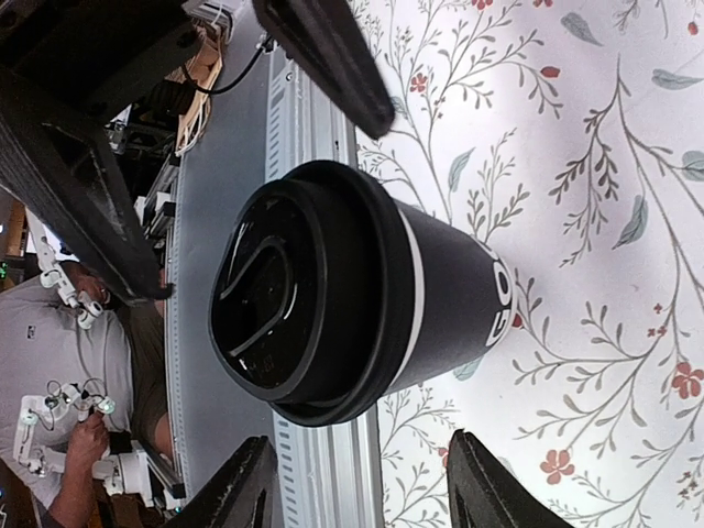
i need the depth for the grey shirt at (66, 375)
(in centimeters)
Roughly 77.7 centimeters from the viewpoint.
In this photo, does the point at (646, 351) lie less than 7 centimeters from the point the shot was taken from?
No.
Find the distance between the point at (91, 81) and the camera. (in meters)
Approximately 0.093 meters.
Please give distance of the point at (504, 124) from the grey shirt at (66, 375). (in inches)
About 43.8 inches apart.
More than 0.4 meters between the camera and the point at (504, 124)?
No.
